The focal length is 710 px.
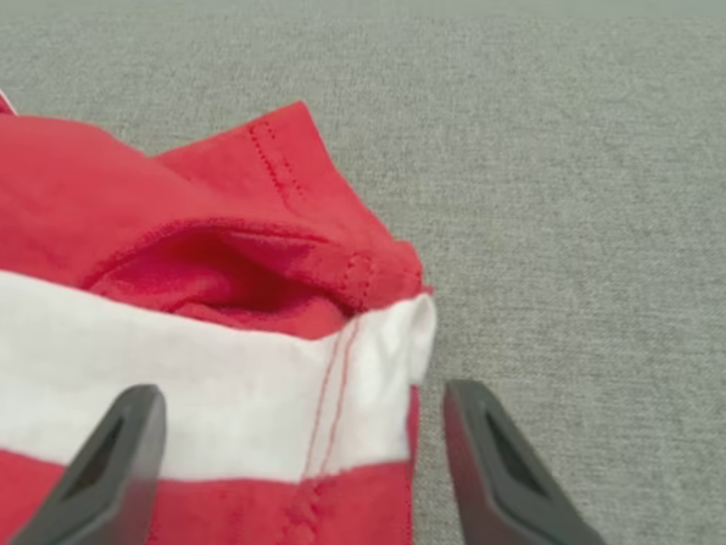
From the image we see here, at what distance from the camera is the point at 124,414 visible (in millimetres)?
93

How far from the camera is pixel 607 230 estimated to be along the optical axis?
20.6 cm

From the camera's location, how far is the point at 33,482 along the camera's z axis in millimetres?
104

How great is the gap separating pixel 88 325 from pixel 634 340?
4.99 inches

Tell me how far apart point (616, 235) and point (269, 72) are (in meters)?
0.14

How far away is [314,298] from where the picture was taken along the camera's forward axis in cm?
14.2

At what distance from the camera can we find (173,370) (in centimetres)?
11.3

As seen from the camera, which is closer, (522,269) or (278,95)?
(522,269)

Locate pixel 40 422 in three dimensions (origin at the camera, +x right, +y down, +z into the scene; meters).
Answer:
(-0.053, 0.024, 0.109)

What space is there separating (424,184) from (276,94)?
7.2 centimetres

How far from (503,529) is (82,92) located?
0.754ft

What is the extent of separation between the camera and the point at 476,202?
213 mm

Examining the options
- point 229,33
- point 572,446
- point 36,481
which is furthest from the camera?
point 229,33

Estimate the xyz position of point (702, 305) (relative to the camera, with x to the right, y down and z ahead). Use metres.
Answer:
(0.083, 0.009, 0.186)

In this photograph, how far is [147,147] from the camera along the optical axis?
22.7cm

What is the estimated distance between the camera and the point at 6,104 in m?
0.18

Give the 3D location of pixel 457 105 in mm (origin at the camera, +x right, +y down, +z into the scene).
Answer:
(31, -56, 254)

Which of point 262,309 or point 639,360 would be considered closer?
point 262,309

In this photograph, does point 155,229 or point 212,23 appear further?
point 212,23

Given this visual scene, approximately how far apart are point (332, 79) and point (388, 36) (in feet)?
0.16

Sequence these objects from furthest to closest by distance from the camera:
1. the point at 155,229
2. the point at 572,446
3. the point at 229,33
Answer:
the point at 229,33 → the point at 572,446 → the point at 155,229

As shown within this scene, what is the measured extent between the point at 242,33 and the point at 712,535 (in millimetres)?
250

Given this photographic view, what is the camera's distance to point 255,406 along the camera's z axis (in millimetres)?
113
